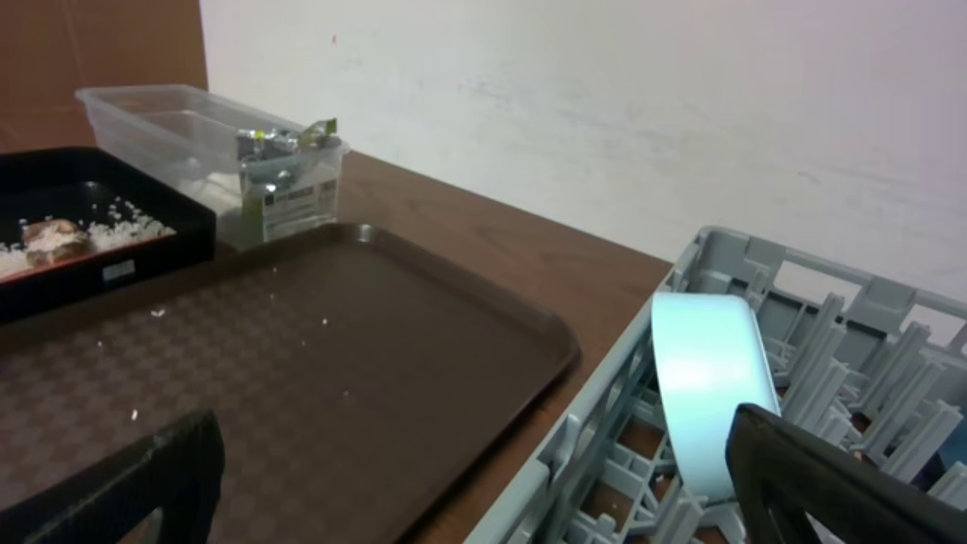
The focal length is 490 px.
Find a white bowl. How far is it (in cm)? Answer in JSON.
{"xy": [710, 354], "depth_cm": 23.4}
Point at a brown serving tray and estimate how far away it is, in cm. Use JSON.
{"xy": [367, 361], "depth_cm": 36.7}
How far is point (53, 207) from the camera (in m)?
0.502
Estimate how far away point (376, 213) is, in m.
0.610
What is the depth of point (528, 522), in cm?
19.4
